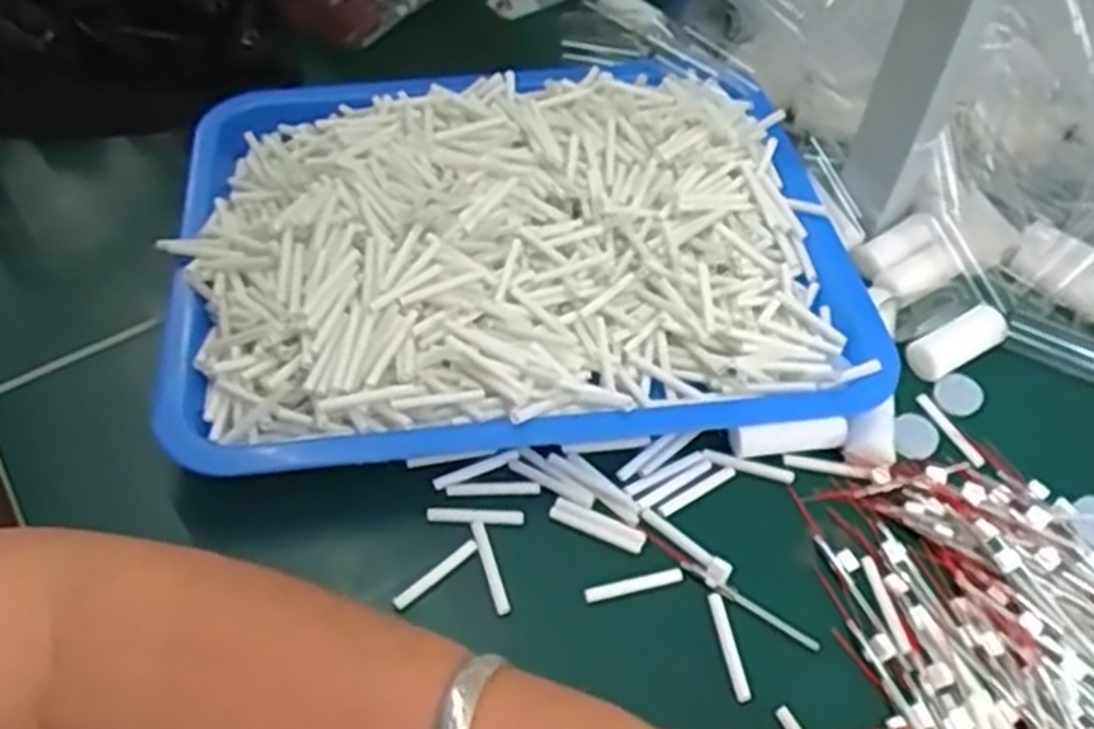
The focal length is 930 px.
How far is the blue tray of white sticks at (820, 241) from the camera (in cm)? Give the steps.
Edge pixels: (154, 371), (897, 357)
Physical span: about 37.3 cm
Apparent span = sqrt((897 - 154)^2 + (371 - 357)^2) = 743 px
Depth = focal length * physical span / apparent span = 930 * 37.3 / 743 = 46.7 cm
